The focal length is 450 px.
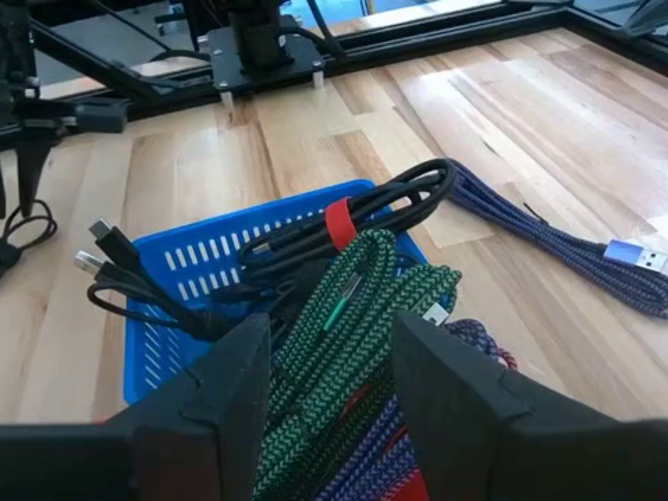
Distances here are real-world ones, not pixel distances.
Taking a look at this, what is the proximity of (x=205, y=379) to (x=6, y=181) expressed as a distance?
48.9cm

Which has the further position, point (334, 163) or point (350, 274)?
point (334, 163)

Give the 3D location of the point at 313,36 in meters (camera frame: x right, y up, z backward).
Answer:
(-0.025, 0.252, -0.533)

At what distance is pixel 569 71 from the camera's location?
1.598ft

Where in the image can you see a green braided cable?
[358,298]

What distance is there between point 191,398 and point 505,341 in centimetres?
23.2

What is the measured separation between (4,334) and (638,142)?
0.501 metres

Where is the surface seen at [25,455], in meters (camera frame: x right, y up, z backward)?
(-0.024, -0.016, -0.032)

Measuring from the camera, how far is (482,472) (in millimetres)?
68

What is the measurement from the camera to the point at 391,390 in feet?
0.526

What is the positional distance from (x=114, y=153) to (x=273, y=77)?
0.191m

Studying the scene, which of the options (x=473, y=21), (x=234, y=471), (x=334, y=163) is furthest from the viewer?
(x=473, y=21)

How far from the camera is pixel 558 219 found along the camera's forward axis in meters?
0.329

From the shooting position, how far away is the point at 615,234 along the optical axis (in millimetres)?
314

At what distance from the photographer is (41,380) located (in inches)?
10.23

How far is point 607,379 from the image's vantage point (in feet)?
0.791

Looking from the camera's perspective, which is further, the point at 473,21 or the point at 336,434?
the point at 473,21

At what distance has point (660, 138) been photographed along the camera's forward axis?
38.8cm
